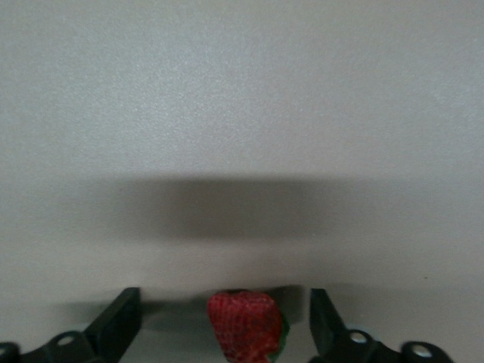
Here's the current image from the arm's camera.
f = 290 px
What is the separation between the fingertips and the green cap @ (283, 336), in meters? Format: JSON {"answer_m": 0.042}
